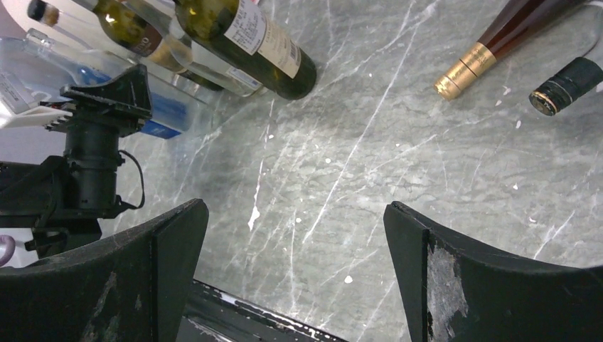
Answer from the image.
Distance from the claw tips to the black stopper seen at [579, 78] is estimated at 11.1 inches.
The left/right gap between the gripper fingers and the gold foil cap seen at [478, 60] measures 7.3 inches to the right.
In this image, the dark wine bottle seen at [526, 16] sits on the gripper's right.
